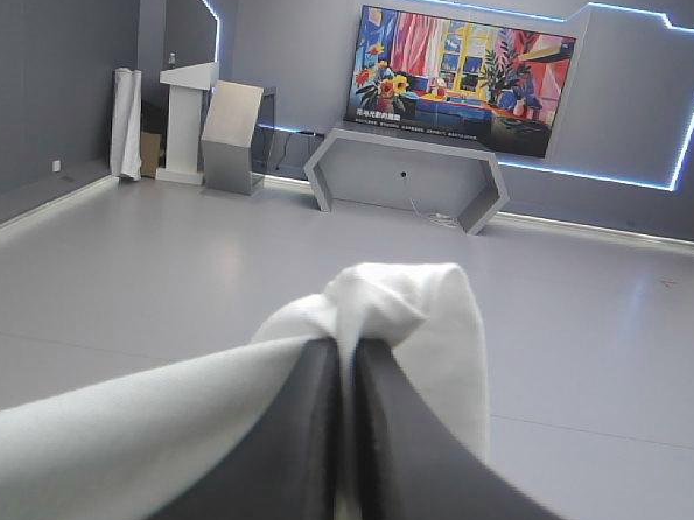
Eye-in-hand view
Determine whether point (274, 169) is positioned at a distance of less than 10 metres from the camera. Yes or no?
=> Yes
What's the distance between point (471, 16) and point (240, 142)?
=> 2.50 metres
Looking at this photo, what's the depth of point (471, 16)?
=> 5.40 metres
